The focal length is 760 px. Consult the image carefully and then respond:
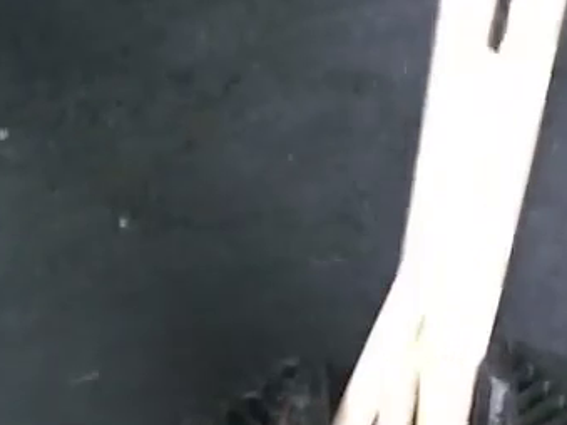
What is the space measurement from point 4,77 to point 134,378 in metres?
0.048

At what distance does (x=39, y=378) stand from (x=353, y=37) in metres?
0.072

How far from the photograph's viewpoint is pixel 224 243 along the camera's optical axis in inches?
4.32

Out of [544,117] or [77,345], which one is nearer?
[544,117]

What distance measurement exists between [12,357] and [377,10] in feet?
0.250

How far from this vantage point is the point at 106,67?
10.3 centimetres

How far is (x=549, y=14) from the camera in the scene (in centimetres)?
9.2

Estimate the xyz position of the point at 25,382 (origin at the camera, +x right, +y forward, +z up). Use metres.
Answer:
(-0.040, 0.124, -0.027)

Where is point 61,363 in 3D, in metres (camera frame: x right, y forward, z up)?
(-0.034, 0.121, -0.024)

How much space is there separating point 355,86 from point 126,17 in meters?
0.030

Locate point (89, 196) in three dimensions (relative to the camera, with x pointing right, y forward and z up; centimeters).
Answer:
(-2.7, 11.0, 0.2)

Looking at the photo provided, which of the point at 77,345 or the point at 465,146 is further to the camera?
the point at 77,345

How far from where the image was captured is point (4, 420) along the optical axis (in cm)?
12.7

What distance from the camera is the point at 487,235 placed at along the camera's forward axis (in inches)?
4.06

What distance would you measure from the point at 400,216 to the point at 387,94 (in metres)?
0.017

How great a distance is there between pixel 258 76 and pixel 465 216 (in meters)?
0.033

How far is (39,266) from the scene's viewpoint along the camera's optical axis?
11.6 centimetres

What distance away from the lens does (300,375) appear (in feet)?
0.371

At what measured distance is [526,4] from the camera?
9.2cm

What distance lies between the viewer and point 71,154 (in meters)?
0.109
